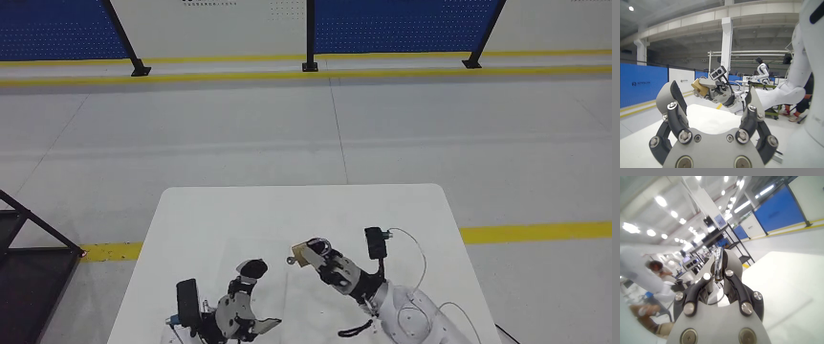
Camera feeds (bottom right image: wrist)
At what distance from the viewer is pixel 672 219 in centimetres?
475.9

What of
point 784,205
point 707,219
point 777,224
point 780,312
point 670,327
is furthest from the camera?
point 707,219

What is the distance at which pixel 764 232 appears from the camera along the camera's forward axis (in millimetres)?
2948

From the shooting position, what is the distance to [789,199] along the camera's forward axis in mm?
1593

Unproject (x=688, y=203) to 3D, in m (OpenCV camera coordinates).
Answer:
(-1.980, -3.225, 4.517)

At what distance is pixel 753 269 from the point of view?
593 millimetres

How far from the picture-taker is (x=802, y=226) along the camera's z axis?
5.562 ft

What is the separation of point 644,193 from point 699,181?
2.505 meters

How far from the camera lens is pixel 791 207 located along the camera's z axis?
1676 millimetres

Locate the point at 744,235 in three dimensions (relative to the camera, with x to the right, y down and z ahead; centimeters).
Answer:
(131.0, -119.0, 431.7)

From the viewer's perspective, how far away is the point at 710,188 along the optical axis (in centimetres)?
433.4

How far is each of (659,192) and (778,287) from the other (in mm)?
4876

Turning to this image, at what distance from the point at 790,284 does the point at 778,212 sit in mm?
2553

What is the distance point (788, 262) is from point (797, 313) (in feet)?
0.946

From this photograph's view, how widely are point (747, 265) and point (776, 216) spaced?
1.705m

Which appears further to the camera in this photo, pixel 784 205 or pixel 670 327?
pixel 784 205

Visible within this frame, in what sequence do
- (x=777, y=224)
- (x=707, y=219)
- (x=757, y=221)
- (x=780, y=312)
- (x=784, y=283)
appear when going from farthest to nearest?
(x=707, y=219) → (x=757, y=221) → (x=777, y=224) → (x=784, y=283) → (x=780, y=312)

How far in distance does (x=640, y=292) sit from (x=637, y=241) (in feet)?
10.199

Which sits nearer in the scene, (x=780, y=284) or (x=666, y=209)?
(x=780, y=284)

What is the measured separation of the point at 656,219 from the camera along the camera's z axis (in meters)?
3.964

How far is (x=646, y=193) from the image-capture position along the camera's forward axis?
108.41 inches

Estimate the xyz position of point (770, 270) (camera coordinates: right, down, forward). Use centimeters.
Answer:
(30.7, 8.5, 46.5)

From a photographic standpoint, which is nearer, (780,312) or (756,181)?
(780,312)
